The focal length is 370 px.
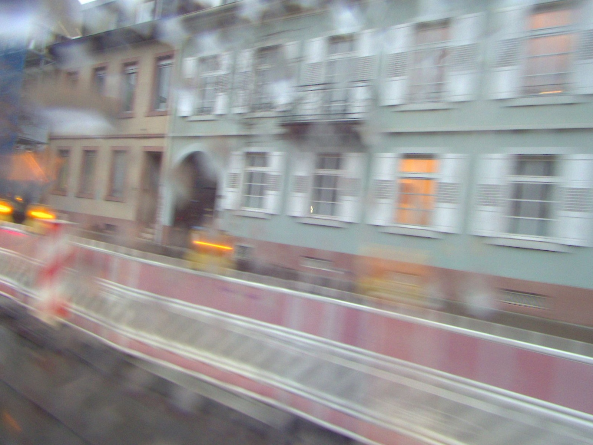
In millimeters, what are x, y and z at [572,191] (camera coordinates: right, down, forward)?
(6235, -679, 8031)

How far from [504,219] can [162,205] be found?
11983 mm

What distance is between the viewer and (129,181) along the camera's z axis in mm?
15968

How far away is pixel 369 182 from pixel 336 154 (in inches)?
55.6

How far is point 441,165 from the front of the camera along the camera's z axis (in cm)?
948

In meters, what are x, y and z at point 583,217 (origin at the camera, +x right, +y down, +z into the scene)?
(6.39, -0.10, 7.91)

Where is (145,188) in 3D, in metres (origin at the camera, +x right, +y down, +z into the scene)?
(-6.37, -1.39, 15.80)

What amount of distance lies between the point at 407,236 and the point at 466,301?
215 centimetres

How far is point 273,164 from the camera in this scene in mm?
12204

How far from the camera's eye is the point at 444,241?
937cm

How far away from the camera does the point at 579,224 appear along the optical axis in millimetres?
7952

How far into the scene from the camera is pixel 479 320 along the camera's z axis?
7.37 meters

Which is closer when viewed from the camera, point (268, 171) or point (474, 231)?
point (474, 231)

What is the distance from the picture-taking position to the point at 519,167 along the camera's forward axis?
29.7ft

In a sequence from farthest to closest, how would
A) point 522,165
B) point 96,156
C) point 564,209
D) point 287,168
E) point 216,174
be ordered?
point 96,156, point 216,174, point 287,168, point 522,165, point 564,209

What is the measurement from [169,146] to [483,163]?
11.4 metres

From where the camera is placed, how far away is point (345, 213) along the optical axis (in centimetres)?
1080

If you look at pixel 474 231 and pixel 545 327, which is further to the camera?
pixel 474 231

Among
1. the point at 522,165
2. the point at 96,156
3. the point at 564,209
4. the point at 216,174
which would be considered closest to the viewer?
the point at 564,209

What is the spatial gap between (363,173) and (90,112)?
47.2 ft

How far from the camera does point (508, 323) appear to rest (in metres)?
8.20

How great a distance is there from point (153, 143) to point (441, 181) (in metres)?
11.5

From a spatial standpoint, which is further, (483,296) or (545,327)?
(483,296)
